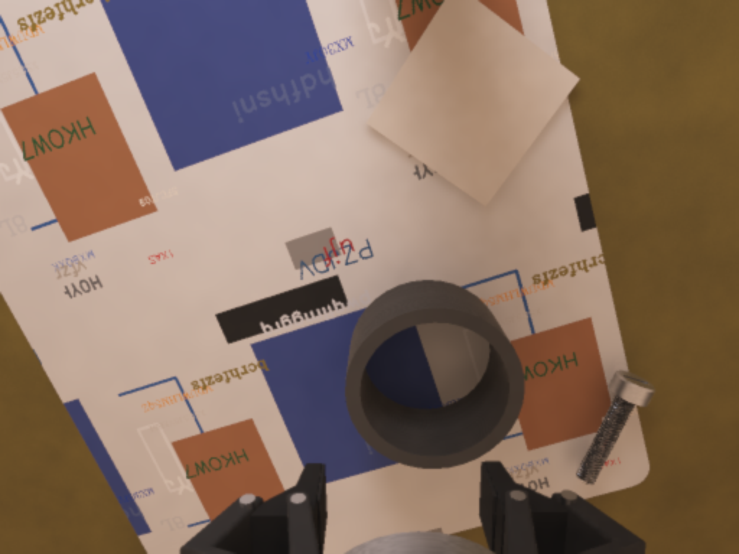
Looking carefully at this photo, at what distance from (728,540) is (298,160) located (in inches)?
14.76

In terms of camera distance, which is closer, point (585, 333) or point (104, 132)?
point (104, 132)

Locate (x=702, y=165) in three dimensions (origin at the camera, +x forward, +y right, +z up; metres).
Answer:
(0.275, 0.180, 0.060)

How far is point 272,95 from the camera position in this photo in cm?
26.7

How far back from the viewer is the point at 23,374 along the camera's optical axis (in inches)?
12.49

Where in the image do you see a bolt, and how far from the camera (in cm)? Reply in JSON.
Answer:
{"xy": [614, 421], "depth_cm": 29.9}

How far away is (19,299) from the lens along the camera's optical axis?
0.30 metres

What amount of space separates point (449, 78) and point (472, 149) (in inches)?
1.48

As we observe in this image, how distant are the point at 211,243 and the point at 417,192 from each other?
0.393ft

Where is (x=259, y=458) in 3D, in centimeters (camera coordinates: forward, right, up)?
(32.8, -7.1, -11.7)

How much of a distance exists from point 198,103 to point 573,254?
22.1cm

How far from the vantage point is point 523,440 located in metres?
0.32

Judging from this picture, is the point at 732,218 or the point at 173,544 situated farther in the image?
the point at 173,544

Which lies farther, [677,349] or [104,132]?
[677,349]

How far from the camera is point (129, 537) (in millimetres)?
351

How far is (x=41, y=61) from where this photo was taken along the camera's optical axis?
0.866 ft

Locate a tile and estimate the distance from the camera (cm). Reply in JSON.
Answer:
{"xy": [472, 97], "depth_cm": 26.2}

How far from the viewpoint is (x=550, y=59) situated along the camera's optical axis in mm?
256

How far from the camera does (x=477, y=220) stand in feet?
0.93
